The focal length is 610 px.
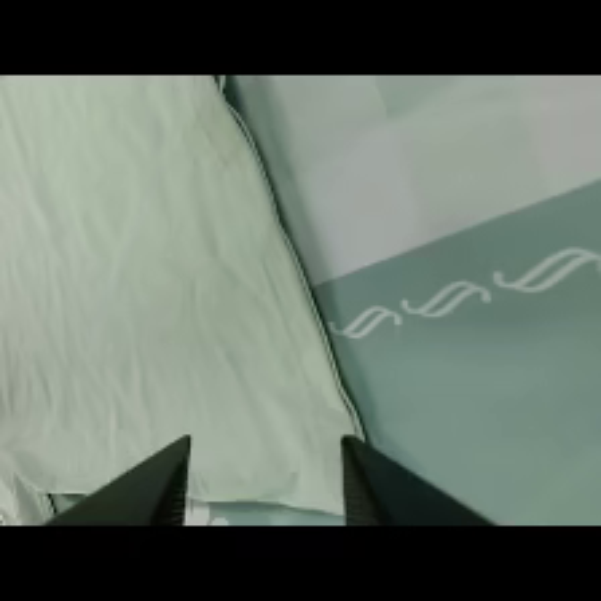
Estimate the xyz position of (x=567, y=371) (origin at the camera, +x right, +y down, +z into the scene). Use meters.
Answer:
(0.090, 0.011, 0.181)

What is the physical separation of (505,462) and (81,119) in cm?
26.9

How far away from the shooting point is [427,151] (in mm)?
192

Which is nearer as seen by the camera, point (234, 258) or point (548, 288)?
point (548, 288)

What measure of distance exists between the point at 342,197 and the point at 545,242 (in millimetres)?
73

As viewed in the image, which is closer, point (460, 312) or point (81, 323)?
point (460, 312)

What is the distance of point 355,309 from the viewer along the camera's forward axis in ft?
0.762

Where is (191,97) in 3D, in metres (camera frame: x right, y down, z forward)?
(-0.029, -0.101, 0.262)

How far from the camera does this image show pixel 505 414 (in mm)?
200

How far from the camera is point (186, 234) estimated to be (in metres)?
0.292

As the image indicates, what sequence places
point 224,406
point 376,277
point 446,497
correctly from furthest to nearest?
point 224,406 → point 376,277 → point 446,497

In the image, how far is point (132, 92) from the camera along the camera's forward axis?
0.291 metres

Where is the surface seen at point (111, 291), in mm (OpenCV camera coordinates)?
(-87, -25, 358)

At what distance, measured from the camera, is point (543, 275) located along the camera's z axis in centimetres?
17.8

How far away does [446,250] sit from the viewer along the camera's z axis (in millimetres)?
198

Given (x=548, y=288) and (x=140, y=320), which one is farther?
(x=140, y=320)

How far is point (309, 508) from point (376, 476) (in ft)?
0.439

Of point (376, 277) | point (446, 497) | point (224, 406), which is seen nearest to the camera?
point (446, 497)

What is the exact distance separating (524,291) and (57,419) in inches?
15.02

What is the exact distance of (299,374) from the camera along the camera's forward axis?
264mm

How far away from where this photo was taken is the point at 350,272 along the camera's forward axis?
0.229 m

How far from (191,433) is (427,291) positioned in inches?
6.93

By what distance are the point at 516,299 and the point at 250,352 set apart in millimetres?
128
